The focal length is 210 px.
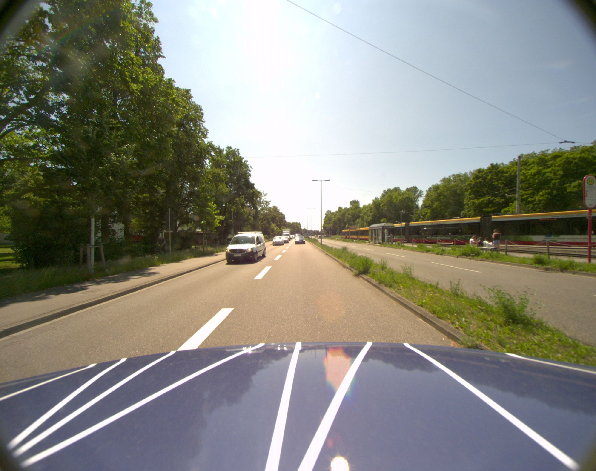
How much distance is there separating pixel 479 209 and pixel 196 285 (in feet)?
186

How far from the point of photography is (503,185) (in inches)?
1672

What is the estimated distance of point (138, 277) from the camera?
28.2 ft

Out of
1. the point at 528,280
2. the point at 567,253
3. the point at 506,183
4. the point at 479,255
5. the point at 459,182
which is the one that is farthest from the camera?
the point at 459,182

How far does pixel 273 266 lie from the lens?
11.4 meters

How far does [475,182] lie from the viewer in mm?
43909

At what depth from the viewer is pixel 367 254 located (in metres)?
17.4

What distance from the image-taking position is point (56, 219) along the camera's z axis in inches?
416

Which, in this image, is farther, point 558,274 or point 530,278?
point 558,274

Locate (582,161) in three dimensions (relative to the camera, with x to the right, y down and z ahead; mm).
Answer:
(40144, -10822, 29690)

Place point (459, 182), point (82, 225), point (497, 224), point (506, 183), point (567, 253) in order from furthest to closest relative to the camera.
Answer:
point (459, 182) > point (506, 183) > point (497, 224) > point (567, 253) > point (82, 225)

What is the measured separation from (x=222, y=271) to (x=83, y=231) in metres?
8.73

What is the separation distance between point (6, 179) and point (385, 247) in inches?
2711

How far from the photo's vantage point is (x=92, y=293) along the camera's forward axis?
623 centimetres

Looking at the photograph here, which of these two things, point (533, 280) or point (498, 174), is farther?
point (498, 174)

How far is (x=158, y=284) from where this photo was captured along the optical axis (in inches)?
290

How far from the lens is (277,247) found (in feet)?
93.9

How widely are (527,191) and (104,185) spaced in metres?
53.6

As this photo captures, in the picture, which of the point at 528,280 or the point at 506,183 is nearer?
the point at 528,280

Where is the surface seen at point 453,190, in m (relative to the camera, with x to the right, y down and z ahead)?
(56.67, -17.44, 76.67)

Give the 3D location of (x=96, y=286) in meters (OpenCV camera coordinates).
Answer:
(-6.83, 1.63, 7.06)

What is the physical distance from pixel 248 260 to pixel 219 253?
8.81m

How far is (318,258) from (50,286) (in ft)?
39.5
